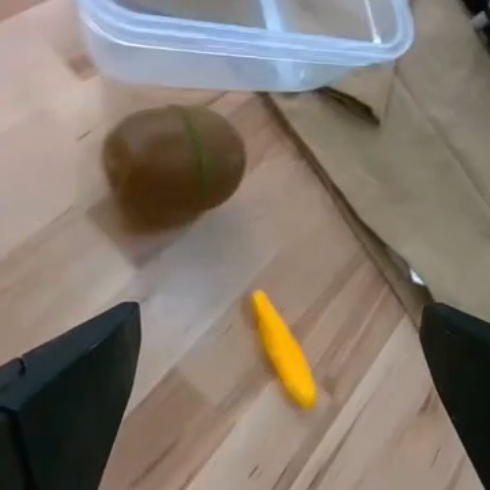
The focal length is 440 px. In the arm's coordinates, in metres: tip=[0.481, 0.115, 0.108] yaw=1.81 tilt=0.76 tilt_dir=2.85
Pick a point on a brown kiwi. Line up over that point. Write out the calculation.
Brown kiwi: at (173, 164)
Where the gripper would land: (166, 351)
Offset right in the image: about -0.014 m
Offset up in the image: about 0.074 m
Image right, in the arm's axes = (cos(yaw), sin(yaw)) = (cos(1.81), sin(1.81)) = (-0.237, 0.972)
Image up, in the arm's axes = (-sin(yaw), cos(yaw)) = (-0.972, -0.237)
Move = offset right * image right + offset up * image up = -0.014 * (-0.237, 0.972) + 0.074 * (-0.972, -0.237) = (-0.069, -0.031) m
New position = tip + move = (0.481, 0.115) + (-0.069, -0.031) = (0.412, 0.084) m
Length of the move = sqrt((-0.069)^2 + (-0.031)^2) = 0.076 m
Lined up before moving (within 0.02 m)? 0.076 >= 0.02, so no
